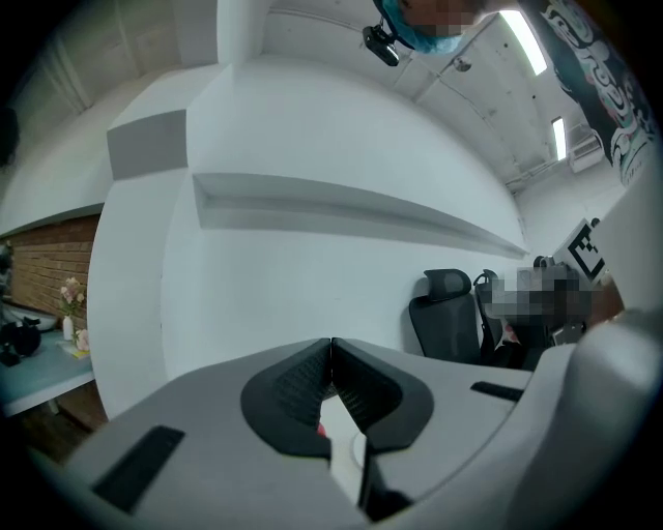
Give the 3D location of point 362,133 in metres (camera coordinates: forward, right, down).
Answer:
(0.723, 0.171, -0.735)

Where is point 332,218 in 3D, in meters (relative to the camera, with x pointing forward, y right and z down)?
(0.742, 0.002, -0.216)

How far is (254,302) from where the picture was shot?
56.4 centimetres

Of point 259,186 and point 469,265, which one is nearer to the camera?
point 259,186

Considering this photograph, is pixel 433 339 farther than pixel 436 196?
No

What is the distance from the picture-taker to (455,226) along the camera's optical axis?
3.315 ft

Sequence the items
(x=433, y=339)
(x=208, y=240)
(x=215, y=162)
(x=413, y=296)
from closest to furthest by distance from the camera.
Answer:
(x=215, y=162)
(x=208, y=240)
(x=433, y=339)
(x=413, y=296)

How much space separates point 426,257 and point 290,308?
858 millimetres

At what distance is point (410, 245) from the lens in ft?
2.89

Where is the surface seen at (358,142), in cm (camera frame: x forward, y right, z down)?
(69.3, 14.2, -63.4)

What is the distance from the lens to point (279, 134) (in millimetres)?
552

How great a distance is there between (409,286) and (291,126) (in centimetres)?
101.8

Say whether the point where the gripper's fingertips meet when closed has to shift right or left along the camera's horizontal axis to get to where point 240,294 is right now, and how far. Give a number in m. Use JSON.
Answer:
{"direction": "left", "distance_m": 0.360}

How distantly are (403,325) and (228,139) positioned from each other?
120.7cm

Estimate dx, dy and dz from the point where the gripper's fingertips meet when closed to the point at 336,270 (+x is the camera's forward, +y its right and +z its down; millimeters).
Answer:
(588, 12, -21)

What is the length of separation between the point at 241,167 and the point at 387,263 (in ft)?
2.59

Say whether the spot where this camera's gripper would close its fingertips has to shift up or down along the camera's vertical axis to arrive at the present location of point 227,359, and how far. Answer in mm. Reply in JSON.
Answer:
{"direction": "down", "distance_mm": 319}

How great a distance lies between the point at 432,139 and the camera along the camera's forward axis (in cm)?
106.8

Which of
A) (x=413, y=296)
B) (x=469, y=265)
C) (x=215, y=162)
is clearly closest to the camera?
(x=215, y=162)

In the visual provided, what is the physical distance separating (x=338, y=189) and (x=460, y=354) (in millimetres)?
1094

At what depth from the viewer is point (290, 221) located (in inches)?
26.55

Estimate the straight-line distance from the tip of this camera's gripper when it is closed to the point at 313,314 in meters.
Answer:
0.55

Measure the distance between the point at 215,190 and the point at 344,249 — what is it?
2.072ft

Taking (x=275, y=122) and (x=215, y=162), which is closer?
(x=215, y=162)

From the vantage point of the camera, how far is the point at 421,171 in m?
0.82

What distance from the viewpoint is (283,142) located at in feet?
1.80

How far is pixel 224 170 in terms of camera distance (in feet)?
1.49
